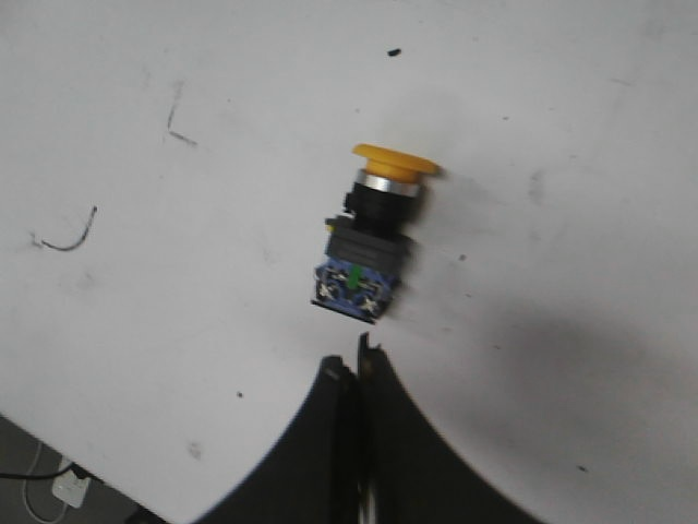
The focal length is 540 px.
Q1. Depth ordering question: the spot at pixel <385, 257> in front of the spot at pixel <25, 405> relative to the camera?
1. No
2. Yes
A1. 2

Q2. Say whether the spot at pixel <380, 76> is located less than 13 in from the camera that shot this.
1. No
2. Yes
A2. 2

Q3. Tell me the distance from the viewpoint to the spot at pixel <96, 395>.
1. 12.1 in
2. 8.4 in
A3. 1

Q4. Work out how far the spot at pixel <421, 325> is from the camera's viewpoint.
1. 36.3 in
2. 15.7 in
3. 10.3 in
4. 23.8 in
A4. 3

Q5. How far back from the lens is the spot at pixel <275, 353>?
1. 11.1 in
2. 7.4 in
A5. 1

Q6. Give the depth of the spot at pixel <516, 302> relative to the camera.
1. 20.4 in
2. 9.9 in
A6. 2

Q7. Can you estimate how far the spot at pixel <421, 325> is from the spot at pixel <275, 353>?
1. 5.7 in
2. 3.1 in
A7. 2

